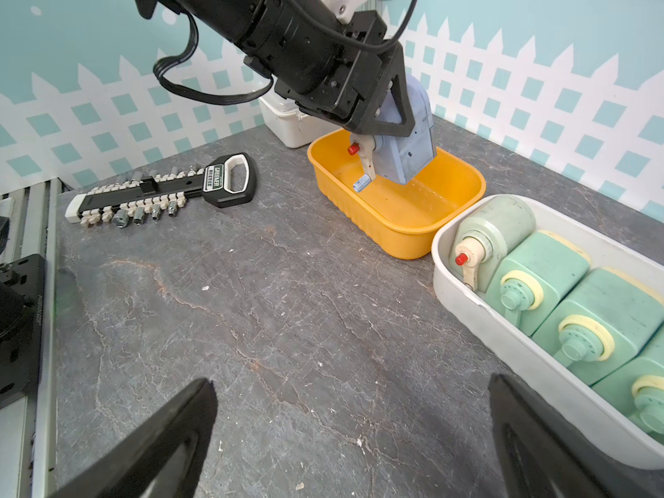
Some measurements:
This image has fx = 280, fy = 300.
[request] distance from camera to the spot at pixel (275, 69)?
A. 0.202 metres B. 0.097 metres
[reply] A
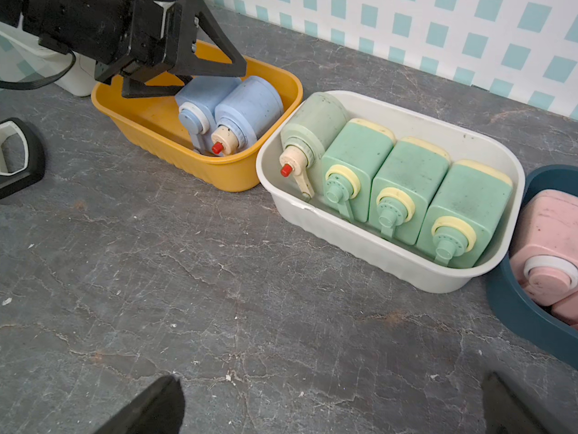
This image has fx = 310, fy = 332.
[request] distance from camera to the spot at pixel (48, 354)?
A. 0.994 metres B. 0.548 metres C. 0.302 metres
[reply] C
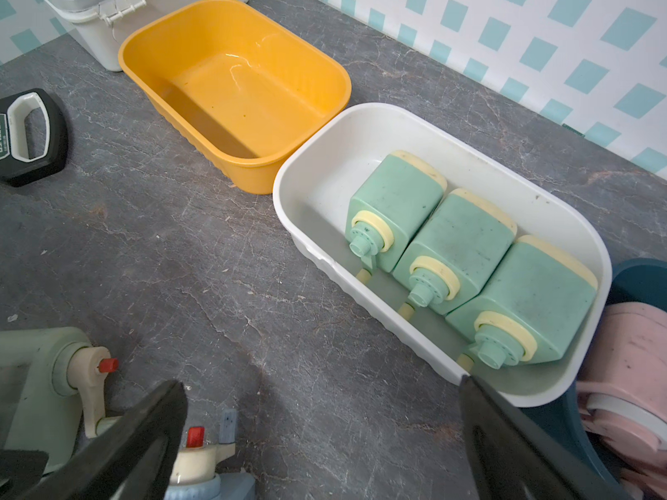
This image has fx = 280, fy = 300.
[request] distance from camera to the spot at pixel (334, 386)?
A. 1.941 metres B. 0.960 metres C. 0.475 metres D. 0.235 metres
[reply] D
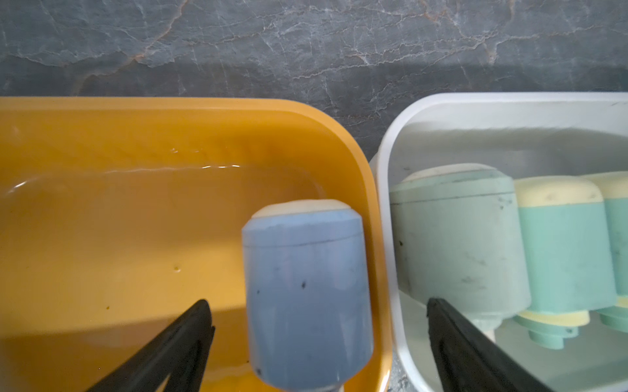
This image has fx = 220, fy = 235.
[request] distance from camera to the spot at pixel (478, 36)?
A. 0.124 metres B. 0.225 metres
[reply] B
